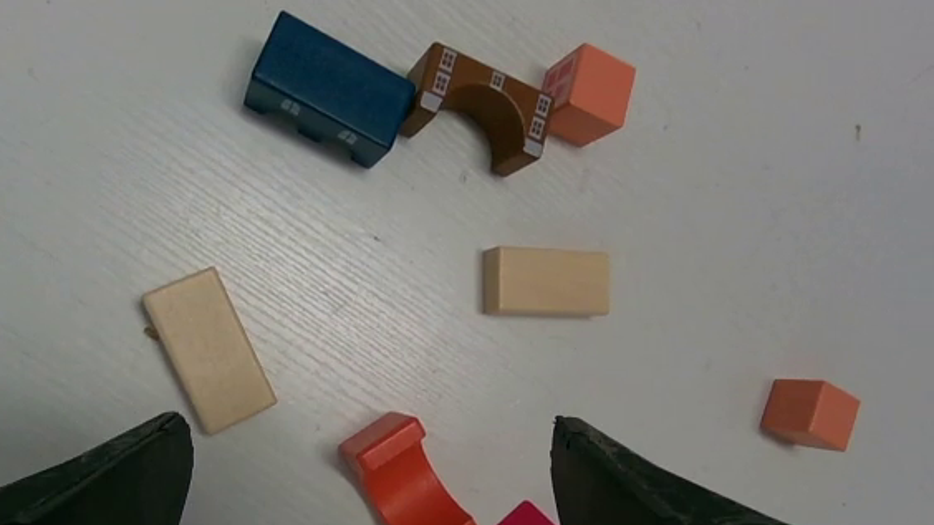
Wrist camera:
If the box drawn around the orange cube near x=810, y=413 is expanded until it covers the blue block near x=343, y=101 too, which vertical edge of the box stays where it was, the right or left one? right
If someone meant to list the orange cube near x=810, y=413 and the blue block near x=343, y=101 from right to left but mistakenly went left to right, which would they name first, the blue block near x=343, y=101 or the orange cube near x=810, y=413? the blue block
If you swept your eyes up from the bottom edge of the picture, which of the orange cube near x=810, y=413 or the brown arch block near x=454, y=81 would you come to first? the orange cube
